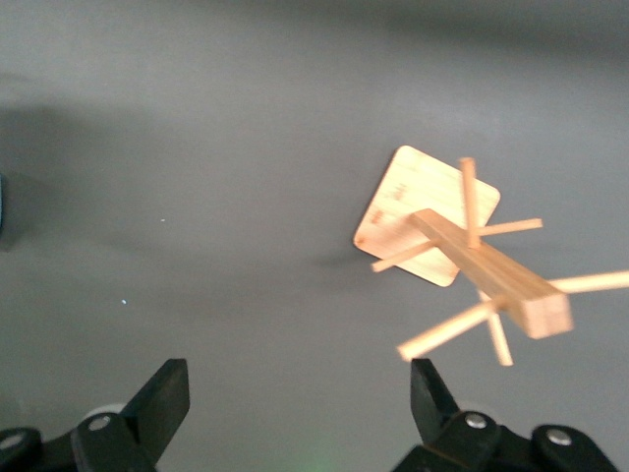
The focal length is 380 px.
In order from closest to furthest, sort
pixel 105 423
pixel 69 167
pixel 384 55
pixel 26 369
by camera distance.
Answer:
pixel 105 423 < pixel 384 55 < pixel 69 167 < pixel 26 369

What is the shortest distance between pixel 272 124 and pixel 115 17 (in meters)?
0.26

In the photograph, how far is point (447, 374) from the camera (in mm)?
609

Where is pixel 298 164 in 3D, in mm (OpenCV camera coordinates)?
(-27, -104, 547)

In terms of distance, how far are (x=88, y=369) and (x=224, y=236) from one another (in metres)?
0.33

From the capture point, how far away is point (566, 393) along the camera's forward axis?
1.997 feet

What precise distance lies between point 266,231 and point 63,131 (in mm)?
330

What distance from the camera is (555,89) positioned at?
1.685 feet

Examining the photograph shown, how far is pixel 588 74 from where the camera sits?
0.51 metres

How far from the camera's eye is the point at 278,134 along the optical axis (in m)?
0.54

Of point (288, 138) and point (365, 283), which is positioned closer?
point (288, 138)

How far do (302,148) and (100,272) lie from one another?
37.0 centimetres

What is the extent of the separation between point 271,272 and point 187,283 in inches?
5.30

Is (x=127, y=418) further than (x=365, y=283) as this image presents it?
No

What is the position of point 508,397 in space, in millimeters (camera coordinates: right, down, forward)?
(311, 261, 614)

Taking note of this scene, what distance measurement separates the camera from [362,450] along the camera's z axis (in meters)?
0.64

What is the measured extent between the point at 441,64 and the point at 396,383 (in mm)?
483

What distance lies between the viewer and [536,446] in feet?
0.32

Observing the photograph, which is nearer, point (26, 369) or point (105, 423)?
point (105, 423)

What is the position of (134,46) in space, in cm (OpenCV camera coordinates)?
(-25.4, -26.4, 52.2)

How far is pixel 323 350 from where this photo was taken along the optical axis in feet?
1.99

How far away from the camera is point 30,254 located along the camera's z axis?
591 millimetres

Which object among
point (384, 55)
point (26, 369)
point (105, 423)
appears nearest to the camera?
point (105, 423)
